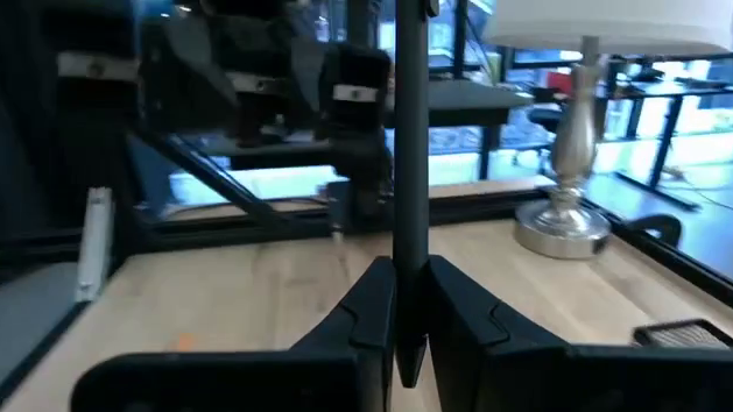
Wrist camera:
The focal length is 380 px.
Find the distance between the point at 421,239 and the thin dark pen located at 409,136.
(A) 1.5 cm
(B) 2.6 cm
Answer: B
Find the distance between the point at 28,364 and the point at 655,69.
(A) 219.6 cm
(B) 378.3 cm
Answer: B
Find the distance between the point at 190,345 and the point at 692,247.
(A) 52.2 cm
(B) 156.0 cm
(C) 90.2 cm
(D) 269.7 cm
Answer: D
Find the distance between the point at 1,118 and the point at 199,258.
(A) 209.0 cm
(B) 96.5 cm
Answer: A
